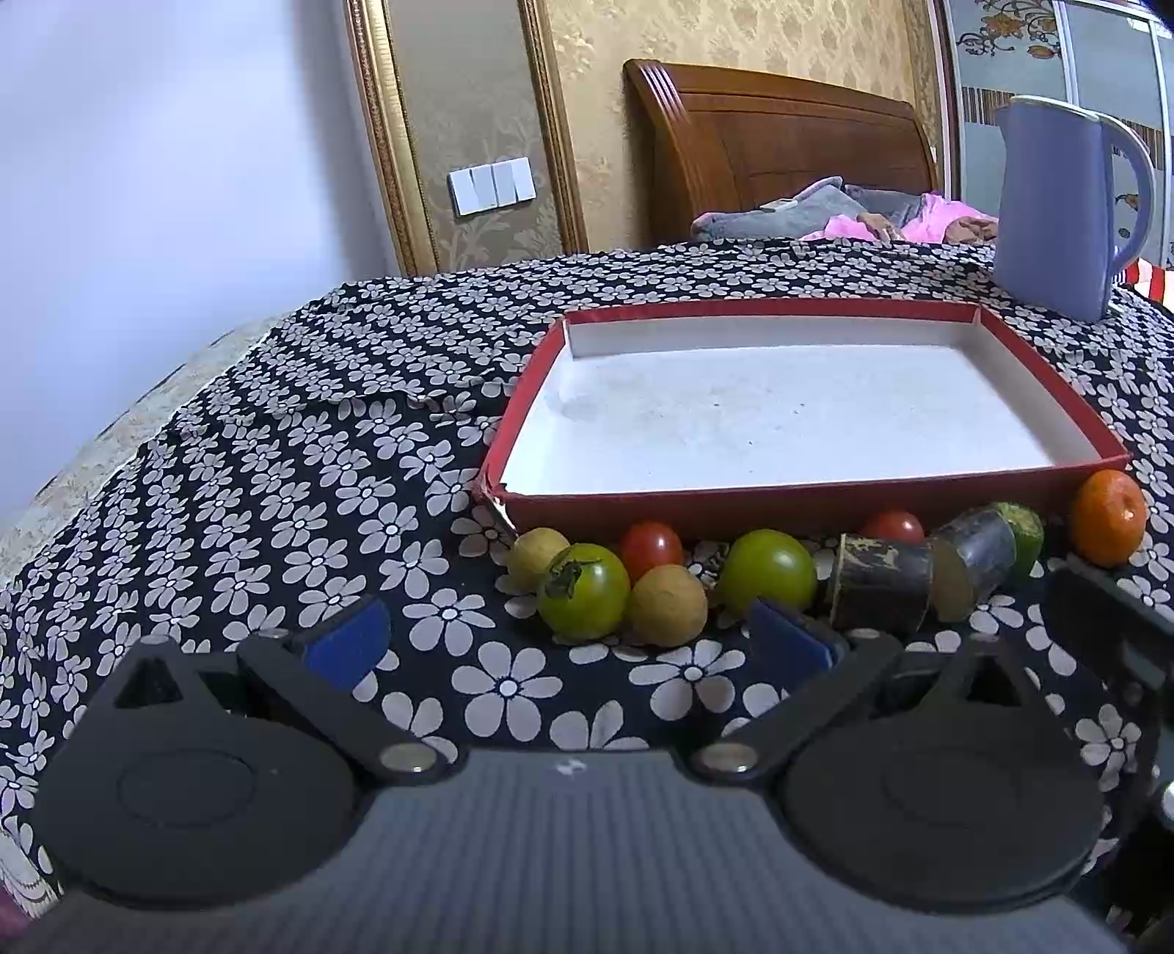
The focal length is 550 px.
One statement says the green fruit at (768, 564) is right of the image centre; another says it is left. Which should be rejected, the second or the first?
the second

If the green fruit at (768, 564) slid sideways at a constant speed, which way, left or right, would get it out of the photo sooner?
right

